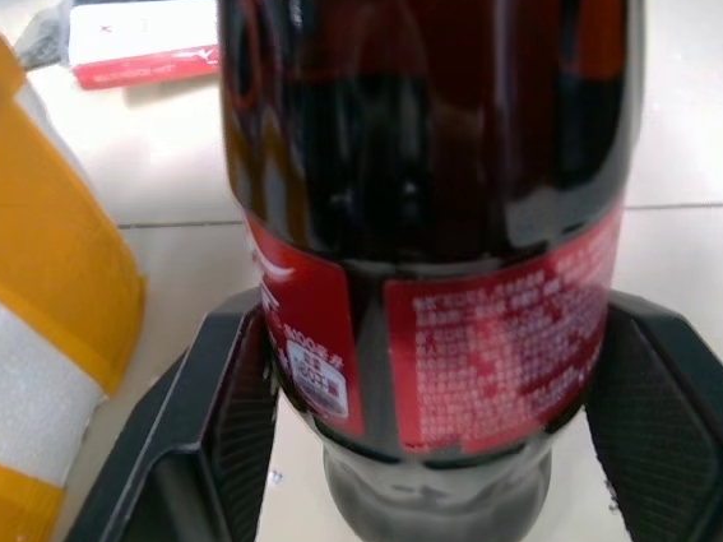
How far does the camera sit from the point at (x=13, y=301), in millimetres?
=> Approx. 126 mm
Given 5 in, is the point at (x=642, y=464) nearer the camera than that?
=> Yes
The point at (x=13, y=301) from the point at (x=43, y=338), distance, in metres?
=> Approx. 0.014 m
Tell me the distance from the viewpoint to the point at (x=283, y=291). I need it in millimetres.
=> Approx. 61 mm
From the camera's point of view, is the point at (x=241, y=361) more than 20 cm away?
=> No
